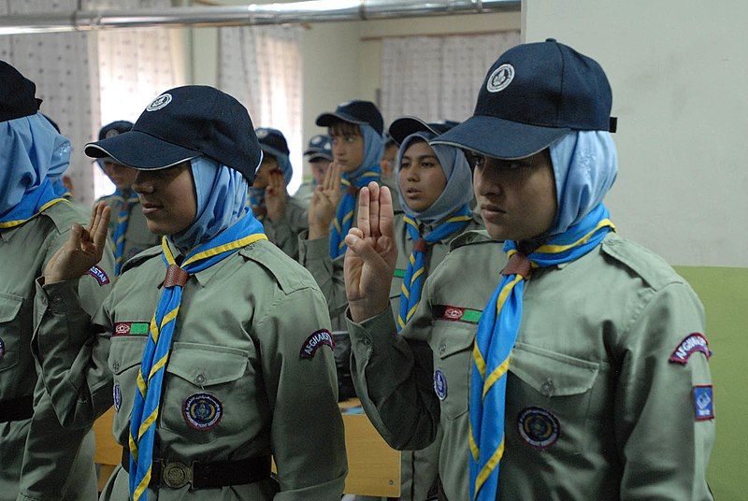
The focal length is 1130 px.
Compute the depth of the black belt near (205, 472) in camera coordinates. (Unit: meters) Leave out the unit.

1.901

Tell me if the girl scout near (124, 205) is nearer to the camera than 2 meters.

No.

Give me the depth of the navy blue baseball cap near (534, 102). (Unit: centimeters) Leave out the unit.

172.6

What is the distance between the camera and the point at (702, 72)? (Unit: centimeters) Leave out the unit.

225.7

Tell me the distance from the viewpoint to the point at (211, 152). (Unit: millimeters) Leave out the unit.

1958

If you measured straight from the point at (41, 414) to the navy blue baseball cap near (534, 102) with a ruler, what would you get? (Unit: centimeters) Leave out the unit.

116.0

